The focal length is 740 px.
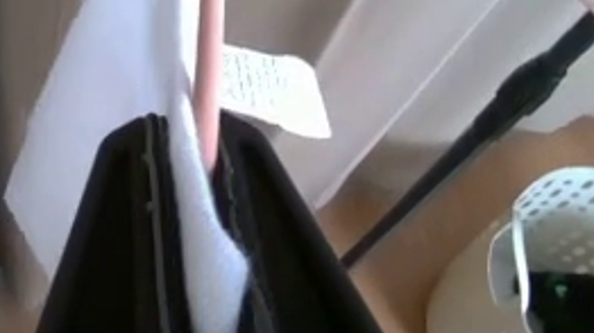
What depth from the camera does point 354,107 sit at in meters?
1.201

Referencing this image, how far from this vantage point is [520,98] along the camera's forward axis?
26.20 inches

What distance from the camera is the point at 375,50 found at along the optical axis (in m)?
1.085

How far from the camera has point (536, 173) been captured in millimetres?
1741

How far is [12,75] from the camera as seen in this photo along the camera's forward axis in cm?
72.1

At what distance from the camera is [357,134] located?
1262mm

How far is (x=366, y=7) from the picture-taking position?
0.910m
